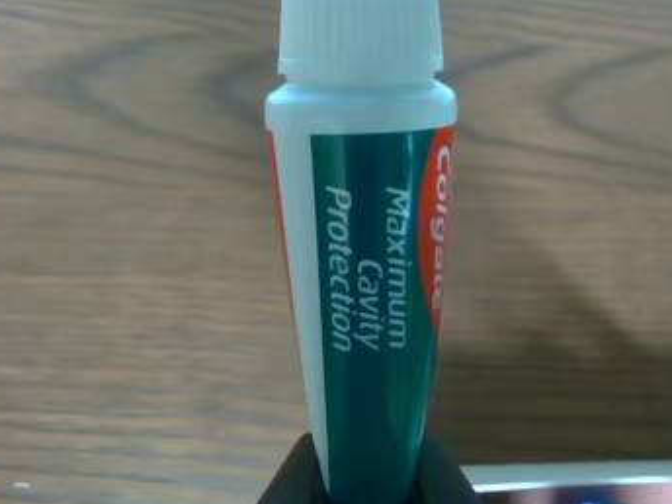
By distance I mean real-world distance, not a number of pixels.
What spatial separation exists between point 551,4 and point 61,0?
0.300 m

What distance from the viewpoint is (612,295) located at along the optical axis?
35.3 cm

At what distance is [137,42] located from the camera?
36.9 cm

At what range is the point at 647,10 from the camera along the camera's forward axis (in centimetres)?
40.2

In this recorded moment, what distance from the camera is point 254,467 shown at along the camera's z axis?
31.8 centimetres

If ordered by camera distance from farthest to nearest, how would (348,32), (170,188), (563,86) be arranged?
(563,86) → (170,188) → (348,32)

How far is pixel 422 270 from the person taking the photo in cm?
6.5

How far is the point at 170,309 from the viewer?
33.4 centimetres

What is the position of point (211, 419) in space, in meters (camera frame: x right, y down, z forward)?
(-0.062, 0.084, 0.322)

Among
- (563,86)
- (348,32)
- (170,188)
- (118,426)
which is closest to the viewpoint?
(348,32)

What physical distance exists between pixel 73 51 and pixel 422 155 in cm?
35.9

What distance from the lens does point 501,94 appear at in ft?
1.244

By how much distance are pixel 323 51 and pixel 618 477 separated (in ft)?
0.799

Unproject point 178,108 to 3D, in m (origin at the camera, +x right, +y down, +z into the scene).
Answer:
(-0.089, -0.082, 0.362)

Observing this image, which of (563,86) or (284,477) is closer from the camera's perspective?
(284,477)

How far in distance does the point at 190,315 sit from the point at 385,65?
29.0cm

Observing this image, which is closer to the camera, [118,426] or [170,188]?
[118,426]

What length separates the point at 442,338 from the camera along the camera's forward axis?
34.1 cm

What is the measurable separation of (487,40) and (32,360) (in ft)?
1.033

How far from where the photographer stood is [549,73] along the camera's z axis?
385 millimetres

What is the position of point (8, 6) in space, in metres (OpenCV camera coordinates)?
(-0.190, -0.143, 0.369)

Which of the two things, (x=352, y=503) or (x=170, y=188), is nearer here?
(x=352, y=503)
